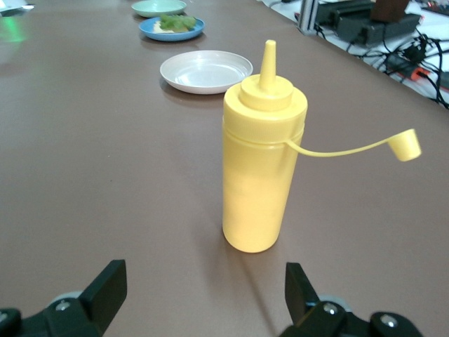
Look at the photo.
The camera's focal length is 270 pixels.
Relative to the claw's center line in the wrist camera, how far up or down is the yellow squeeze bottle, in cm?

5.5 cm up.

How far is the yellow squeeze bottle beyond where the jaws currently end, along the gripper axis, in cm?

4.8 cm.

Before grasping the yellow squeeze bottle, does the gripper need to go left?

No.

